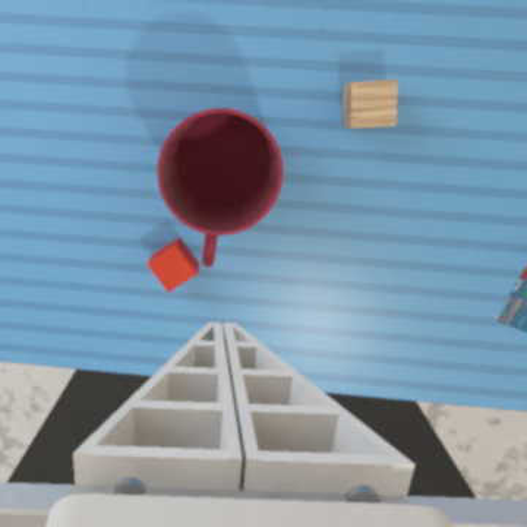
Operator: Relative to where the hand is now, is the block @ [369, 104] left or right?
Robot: right
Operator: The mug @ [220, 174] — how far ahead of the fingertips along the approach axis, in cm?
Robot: 35.4 cm
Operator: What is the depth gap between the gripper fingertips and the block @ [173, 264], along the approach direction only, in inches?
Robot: 12.5 in
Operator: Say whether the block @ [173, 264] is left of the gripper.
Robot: yes
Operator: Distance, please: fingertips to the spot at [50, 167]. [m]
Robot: 0.397 m
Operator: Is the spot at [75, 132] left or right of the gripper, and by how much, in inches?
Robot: left 4.5 in
